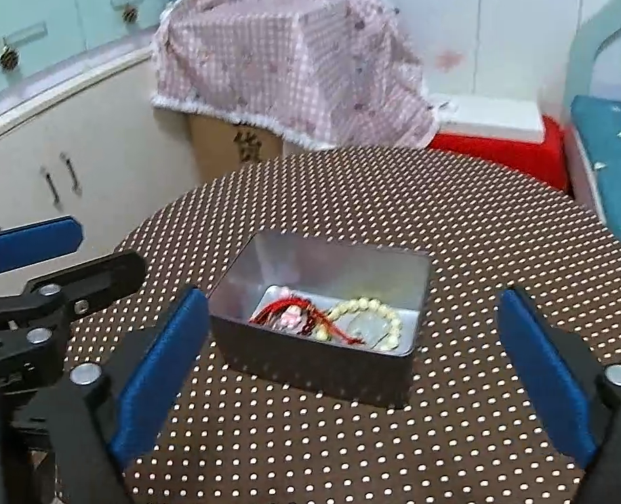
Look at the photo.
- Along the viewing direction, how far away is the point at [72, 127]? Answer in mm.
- around 902 millimetres
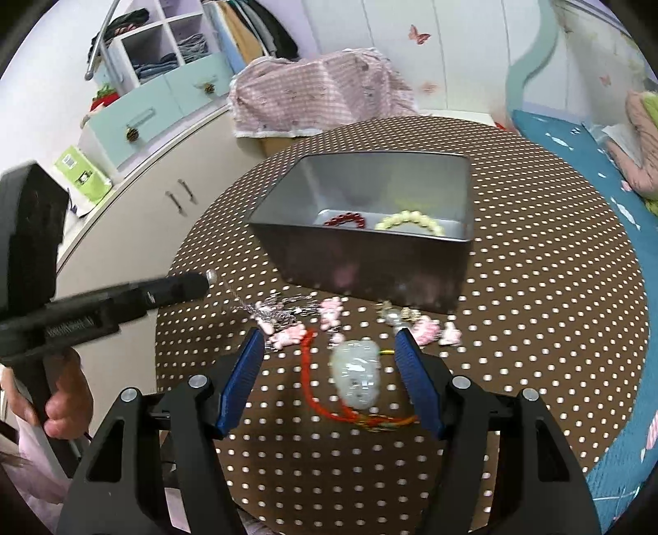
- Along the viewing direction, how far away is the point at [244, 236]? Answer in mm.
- around 279 millimetres
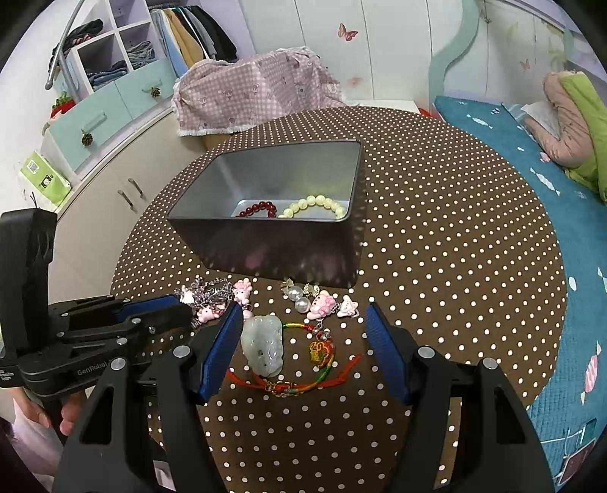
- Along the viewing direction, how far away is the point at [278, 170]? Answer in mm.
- around 217 millimetres
